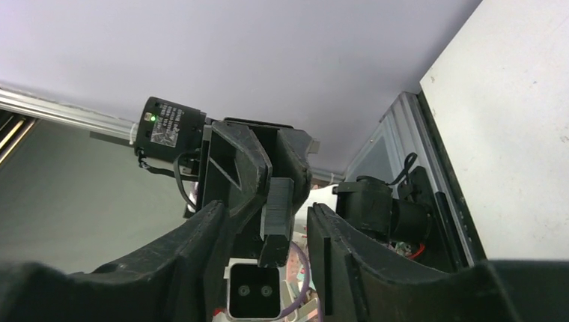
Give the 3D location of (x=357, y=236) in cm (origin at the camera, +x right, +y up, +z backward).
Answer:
(2.2, -2.3, -9.8)

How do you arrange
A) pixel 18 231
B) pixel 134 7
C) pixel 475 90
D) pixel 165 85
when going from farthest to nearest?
pixel 18 231
pixel 165 85
pixel 134 7
pixel 475 90

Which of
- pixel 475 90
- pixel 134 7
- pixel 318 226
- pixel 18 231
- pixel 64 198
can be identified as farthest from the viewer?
pixel 64 198

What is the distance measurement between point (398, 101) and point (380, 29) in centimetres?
16.0

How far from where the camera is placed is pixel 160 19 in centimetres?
57.7

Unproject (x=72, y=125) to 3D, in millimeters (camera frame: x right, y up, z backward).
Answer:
(-500, 84, -746)

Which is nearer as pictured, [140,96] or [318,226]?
[318,226]

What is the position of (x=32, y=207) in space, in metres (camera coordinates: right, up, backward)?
(-1.916, -0.357, -2.376)

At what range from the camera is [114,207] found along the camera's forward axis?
2544 mm

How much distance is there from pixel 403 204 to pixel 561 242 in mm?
191

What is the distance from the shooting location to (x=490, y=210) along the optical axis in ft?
1.339

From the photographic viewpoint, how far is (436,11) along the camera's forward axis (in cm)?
55.5

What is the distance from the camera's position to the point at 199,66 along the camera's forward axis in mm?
649

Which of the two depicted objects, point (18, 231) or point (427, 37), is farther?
point (18, 231)

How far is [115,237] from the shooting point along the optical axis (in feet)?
7.917

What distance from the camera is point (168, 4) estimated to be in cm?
55.6

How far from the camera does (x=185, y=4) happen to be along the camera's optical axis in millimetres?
556

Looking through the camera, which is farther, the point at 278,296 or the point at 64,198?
the point at 64,198

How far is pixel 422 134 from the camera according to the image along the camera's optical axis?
585 mm

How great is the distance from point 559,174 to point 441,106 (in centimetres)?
23.8

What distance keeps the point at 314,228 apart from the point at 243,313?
0.500 feet

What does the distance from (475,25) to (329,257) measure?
56.1cm

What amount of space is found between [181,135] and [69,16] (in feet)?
1.604
